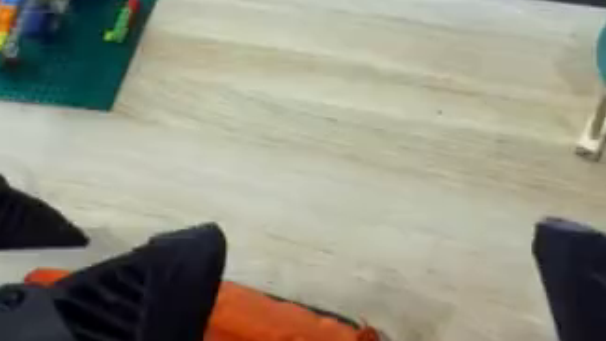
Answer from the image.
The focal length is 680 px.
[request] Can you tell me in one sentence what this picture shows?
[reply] Dark gripper jaws are open over a pale wooden surface, with a green studded plate holding colourful toy bricks in the top left corner, an orange object at the bottom and a partly visible teal item at the right edge.
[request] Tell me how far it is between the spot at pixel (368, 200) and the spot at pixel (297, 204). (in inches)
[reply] 2.1
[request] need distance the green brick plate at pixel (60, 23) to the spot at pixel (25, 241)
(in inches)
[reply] 10.9
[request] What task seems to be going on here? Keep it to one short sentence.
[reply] The gripper is open above the table, perhaps about to pick something up, but the exact task isn't clear.
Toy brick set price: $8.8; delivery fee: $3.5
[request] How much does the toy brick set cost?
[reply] It costs $8.8.
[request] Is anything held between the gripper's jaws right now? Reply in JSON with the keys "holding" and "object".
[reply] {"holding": false, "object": null}
